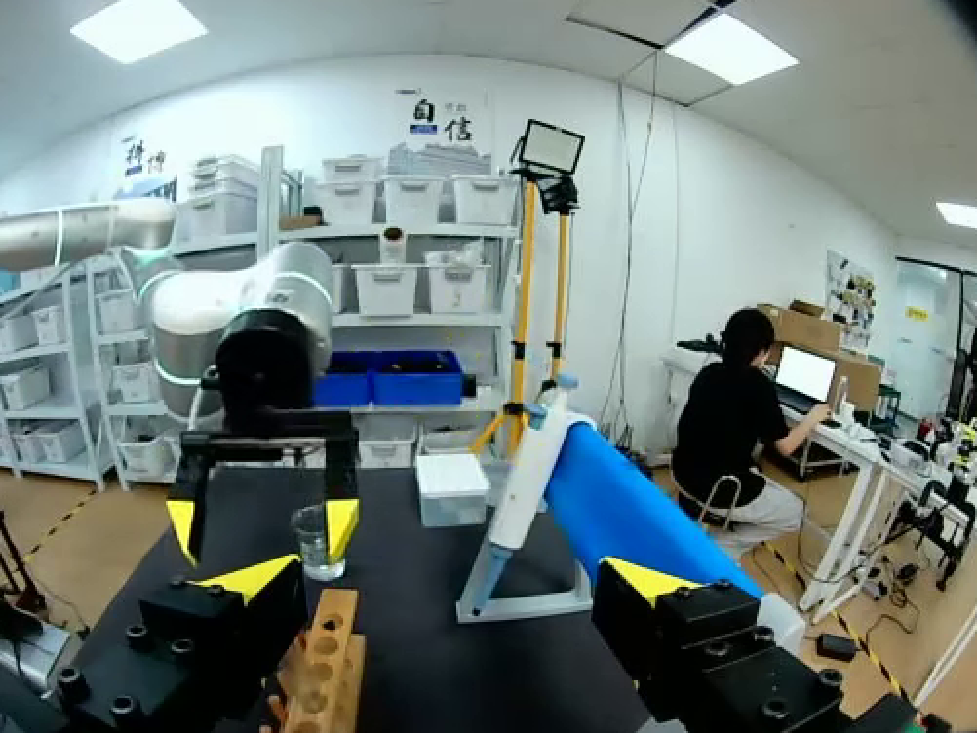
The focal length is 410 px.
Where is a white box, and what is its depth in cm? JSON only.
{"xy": [387, 285], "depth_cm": 170.1}
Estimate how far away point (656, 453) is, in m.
2.635
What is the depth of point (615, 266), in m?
2.325
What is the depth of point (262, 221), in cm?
159.3
